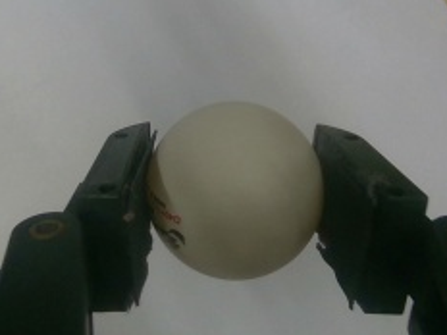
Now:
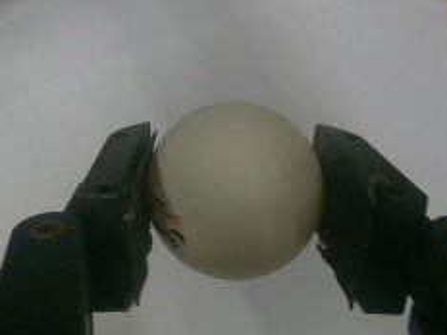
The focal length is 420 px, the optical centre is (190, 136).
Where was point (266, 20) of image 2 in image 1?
out of view
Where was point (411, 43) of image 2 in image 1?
out of view
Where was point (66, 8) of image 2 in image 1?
out of view
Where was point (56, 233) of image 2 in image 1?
on the gripper
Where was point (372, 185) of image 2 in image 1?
on the gripper
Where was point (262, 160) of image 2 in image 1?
moved
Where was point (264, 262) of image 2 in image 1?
on the gripper
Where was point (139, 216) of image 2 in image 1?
on the gripper
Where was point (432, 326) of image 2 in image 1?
on the gripper
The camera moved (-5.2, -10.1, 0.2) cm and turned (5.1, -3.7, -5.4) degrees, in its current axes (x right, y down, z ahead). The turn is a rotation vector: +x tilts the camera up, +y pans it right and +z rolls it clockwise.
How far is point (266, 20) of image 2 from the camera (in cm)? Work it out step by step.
Match in image 1: out of view, so can't triangulate
Depth ~ 28.8 cm
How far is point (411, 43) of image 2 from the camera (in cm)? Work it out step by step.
Match in image 1: out of view, so can't triangulate
Depth ~ 30.4 cm
